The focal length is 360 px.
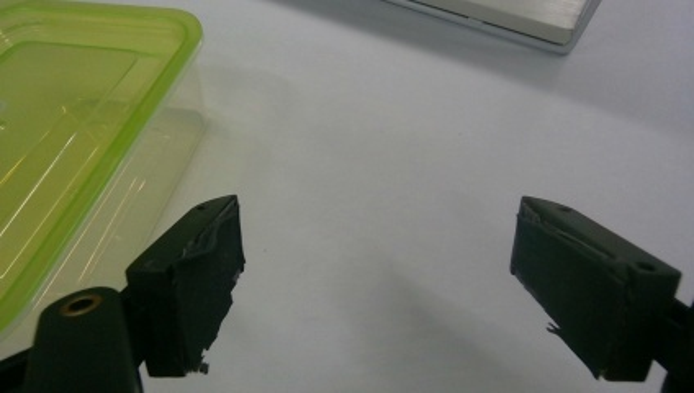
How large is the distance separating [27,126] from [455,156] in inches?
9.02

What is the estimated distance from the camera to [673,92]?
20.2cm

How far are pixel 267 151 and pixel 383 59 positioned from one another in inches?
3.80

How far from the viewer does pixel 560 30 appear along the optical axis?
211mm

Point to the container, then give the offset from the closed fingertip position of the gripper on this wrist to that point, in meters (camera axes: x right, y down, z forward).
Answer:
(84, 123), offset (-0.152, -0.046, 0.080)

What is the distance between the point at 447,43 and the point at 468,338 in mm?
181

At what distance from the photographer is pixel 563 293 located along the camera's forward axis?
0.07 m

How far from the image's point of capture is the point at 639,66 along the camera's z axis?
21.3cm

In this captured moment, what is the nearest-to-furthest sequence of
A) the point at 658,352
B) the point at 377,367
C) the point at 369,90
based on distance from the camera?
the point at 658,352 → the point at 377,367 → the point at 369,90

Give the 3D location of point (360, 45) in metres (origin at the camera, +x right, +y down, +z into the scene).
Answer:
(0.009, -0.097, 0.229)

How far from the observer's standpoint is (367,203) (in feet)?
0.54

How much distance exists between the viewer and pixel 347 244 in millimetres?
154

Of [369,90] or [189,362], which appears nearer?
[189,362]

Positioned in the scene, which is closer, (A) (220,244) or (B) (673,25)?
(A) (220,244)

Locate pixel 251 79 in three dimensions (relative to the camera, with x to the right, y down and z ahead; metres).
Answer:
(-0.057, -0.070, 0.213)

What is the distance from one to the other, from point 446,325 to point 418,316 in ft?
0.04

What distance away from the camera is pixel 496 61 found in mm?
218

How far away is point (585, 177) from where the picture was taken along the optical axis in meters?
0.17
